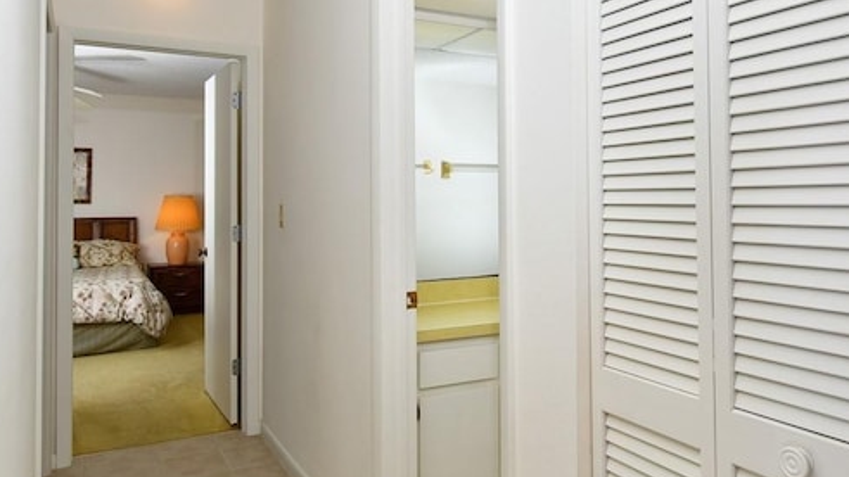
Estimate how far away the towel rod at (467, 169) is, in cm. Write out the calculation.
Endpoints: (439, 169), (498, 169)
True size ≈ 28.6 cm
Size in the image = 498 - 439 = 59 px
Focal length ≈ 690 px
Distance = focal length × true size / size in the image = 690 × 28.6 / 59 = 334.5 cm
